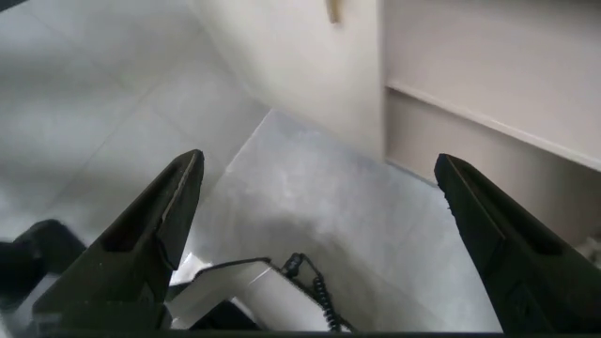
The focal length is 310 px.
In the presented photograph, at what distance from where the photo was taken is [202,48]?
71.1 centimetres

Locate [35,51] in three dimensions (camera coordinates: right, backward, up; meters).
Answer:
(-0.430, -0.494, 0.191)

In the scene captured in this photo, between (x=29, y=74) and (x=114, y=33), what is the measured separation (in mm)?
152

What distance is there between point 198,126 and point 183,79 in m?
0.144

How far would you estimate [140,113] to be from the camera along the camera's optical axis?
684 mm

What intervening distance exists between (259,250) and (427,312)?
52.1 cm

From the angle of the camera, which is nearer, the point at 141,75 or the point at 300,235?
the point at 141,75

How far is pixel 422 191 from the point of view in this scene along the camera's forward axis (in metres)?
0.882

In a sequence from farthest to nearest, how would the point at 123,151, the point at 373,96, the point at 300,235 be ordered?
the point at 300,235, the point at 123,151, the point at 373,96

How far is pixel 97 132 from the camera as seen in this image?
0.639 meters

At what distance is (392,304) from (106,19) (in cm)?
91.8

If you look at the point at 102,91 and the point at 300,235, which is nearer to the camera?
the point at 102,91

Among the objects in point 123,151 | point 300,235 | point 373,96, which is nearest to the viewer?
point 373,96

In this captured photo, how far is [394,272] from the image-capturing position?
85.3 cm

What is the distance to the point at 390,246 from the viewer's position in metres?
0.878

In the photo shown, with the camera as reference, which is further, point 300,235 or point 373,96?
point 300,235

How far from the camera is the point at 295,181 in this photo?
3.372 feet

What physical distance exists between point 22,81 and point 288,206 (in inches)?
28.18

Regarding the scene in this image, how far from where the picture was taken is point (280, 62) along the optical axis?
23.15 inches

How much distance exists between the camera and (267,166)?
1073mm

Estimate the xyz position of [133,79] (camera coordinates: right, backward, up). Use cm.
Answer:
(-34.6, -63.4, 18.6)

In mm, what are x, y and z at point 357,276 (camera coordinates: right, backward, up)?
(165, -879, -311)

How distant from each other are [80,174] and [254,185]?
521 millimetres
